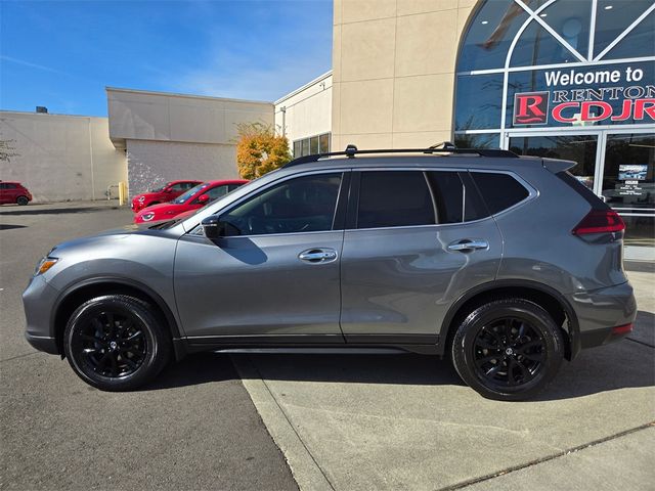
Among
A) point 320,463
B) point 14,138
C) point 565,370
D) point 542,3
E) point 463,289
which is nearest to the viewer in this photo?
point 320,463

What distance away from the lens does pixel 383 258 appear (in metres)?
3.20

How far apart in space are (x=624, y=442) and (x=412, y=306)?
5.15 ft

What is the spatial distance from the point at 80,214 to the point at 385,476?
23830mm

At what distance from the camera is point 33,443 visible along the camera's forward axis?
275 cm

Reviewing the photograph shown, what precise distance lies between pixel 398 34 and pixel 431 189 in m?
8.19

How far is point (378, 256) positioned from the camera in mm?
3199

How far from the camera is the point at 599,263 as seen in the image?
3.15 m

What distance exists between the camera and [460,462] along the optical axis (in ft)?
8.39

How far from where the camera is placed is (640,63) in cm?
866

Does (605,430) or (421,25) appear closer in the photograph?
(605,430)

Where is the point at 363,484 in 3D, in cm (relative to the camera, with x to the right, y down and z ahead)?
(20, 132, 238)

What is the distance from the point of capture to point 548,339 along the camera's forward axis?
318 cm

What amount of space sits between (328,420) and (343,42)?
9772 millimetres

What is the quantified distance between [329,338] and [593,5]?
9.67 metres

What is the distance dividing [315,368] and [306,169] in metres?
1.76

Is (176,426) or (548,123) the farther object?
(548,123)

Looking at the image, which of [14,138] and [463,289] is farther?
[14,138]

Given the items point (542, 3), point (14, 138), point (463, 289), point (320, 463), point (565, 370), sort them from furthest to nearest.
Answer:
point (14, 138) → point (542, 3) → point (565, 370) → point (463, 289) → point (320, 463)

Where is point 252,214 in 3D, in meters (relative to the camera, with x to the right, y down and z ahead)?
(-0.60, -0.25, 3.40)

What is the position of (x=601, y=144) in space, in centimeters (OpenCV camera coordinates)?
(568, -209, 892)

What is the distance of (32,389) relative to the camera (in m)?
3.46

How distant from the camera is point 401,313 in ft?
10.7
